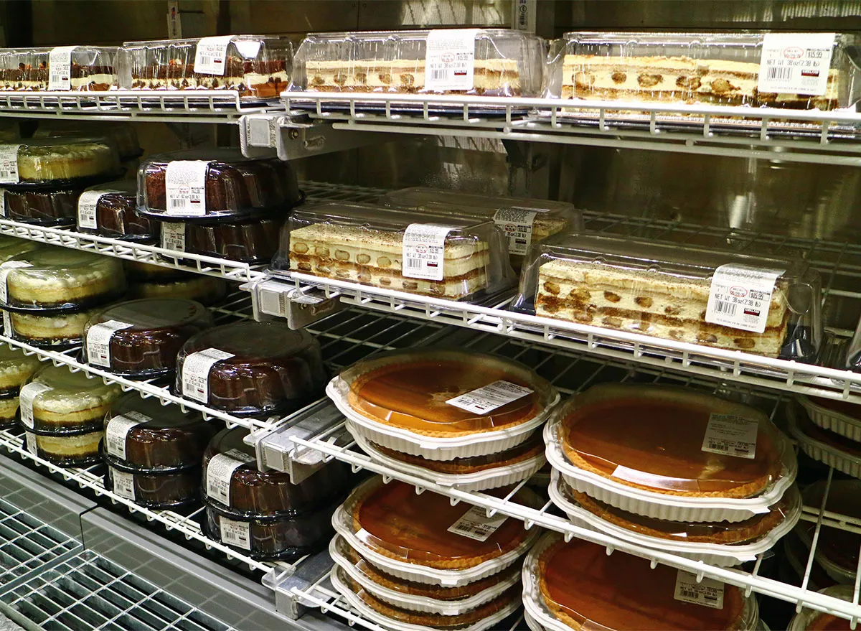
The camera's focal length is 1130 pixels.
length (the stacked pie located at (673, 471)) (meters) ... 0.32
length estimate for the pumpkin pie located at (664, 441) (meters) ... 0.28
viewer distance to the white plastic pie tray located at (670, 501) (meters) ... 1.29
true length of the round pie in white tray located at (675, 545) (meters) ... 0.27
